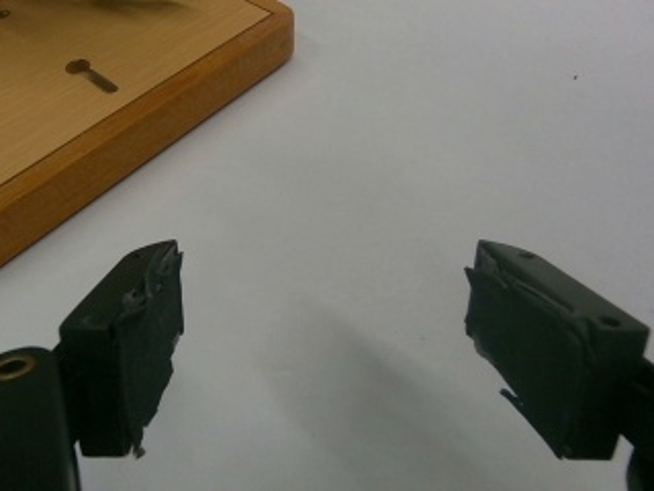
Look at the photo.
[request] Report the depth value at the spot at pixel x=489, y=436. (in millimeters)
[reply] It's about 124 mm away.
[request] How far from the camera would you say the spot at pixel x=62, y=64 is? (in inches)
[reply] Roughly 6.5 in.
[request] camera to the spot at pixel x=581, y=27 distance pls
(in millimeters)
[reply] Estimated at 235 mm.
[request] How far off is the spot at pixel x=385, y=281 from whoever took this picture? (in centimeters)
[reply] 14.8 cm from the camera.
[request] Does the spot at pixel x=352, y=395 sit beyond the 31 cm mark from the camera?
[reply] no
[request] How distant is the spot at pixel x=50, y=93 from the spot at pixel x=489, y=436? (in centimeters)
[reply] That's roughly 18.6 cm.
